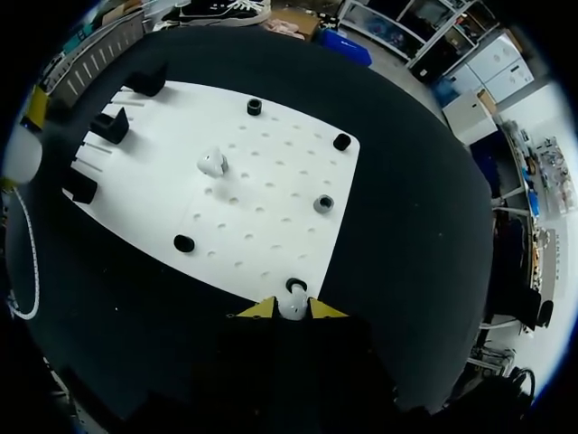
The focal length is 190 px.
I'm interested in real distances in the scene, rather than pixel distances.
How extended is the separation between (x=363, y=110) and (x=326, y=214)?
0.141m

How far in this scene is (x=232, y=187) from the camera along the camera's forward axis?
129 mm

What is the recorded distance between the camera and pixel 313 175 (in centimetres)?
14.3

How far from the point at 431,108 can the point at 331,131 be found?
2.480 m

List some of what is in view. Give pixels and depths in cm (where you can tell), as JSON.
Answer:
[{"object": "small white earbud", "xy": [289, 313]}, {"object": "black holder", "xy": [289, 283]}, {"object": "board", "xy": [272, 181], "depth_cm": 13.6}]

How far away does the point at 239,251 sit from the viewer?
12.5cm

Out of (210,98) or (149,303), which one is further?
(210,98)

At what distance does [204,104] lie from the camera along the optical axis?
0.133 m

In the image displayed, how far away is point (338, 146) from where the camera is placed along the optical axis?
0.149m

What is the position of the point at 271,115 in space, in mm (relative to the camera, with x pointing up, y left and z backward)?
(97, 19, -144)

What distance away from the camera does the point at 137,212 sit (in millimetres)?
111

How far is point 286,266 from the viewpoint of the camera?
0.426 ft

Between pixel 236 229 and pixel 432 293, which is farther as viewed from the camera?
pixel 432 293

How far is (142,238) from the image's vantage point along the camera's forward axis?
0.361ft

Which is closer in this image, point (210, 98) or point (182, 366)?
point (182, 366)

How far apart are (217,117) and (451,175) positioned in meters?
0.309

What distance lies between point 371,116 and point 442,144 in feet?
0.506

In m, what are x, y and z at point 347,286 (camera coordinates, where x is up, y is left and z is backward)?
(-0.047, -0.043, -0.143)
